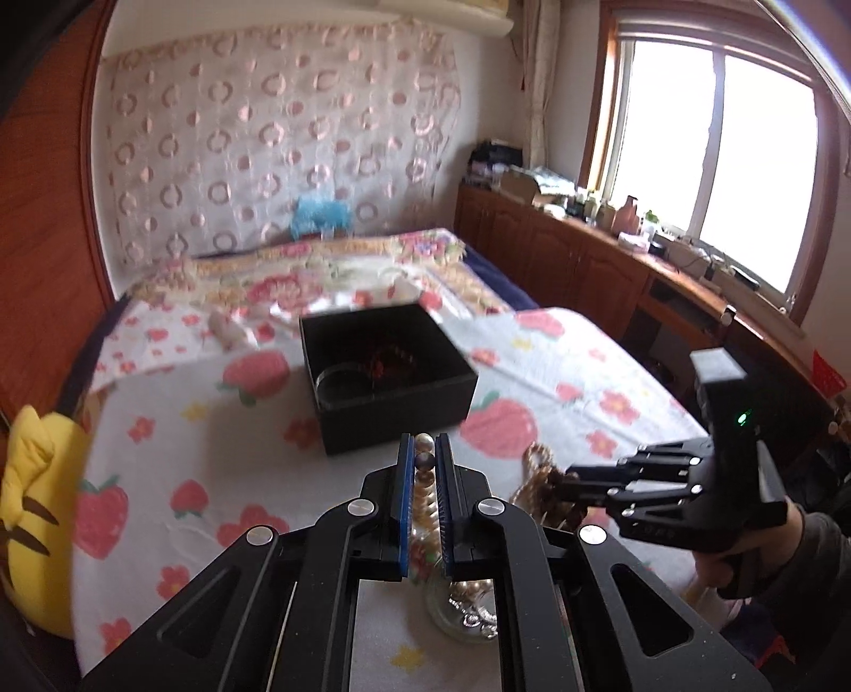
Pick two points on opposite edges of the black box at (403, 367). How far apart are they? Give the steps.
Actual span ≈ 13.9 cm
Edges: (311, 387), (462, 355)
Apparent span = √((462 − 311)² + (387 − 355)²) = 154 px
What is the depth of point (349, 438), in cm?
24.0
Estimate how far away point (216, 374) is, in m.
0.298
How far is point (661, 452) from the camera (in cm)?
20.6
